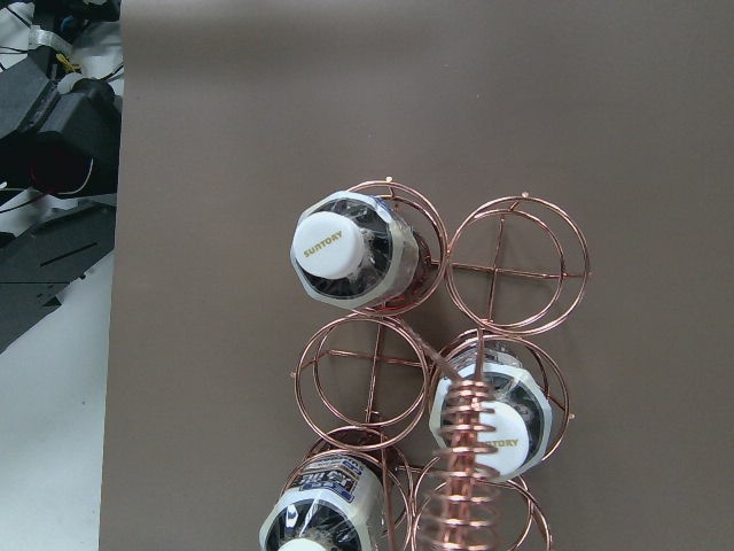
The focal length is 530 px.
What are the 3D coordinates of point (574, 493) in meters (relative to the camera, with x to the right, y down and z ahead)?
(0.170, 0.176, 0.439)

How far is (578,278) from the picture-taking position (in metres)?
0.44

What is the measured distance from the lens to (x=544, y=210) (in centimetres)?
44.2

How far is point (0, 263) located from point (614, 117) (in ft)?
1.69

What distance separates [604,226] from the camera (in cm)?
43.7

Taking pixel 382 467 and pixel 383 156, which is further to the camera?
pixel 383 156

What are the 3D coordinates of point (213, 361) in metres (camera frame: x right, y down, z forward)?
(-0.135, 0.072, 0.469)

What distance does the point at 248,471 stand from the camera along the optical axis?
1.530 ft

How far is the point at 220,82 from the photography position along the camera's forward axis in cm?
46.9

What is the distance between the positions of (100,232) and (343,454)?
1.036 ft

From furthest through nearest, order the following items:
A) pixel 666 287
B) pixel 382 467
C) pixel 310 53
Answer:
pixel 310 53 → pixel 666 287 → pixel 382 467

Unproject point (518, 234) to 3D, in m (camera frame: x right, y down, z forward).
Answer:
(0.126, -0.037, 0.444)

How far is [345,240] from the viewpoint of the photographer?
0.25 m

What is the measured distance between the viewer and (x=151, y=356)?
0.47 meters

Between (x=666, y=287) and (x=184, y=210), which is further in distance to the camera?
(x=184, y=210)

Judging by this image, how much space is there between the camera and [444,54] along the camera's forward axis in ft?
1.48

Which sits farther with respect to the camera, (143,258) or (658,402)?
(143,258)

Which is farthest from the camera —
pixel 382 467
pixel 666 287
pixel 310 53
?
pixel 310 53

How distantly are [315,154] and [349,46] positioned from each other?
0.316ft

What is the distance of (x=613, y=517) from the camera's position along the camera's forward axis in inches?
17.15

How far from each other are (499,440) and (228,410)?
0.29 metres

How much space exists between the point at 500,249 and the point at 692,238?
0.499 ft

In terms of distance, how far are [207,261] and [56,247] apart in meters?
0.13
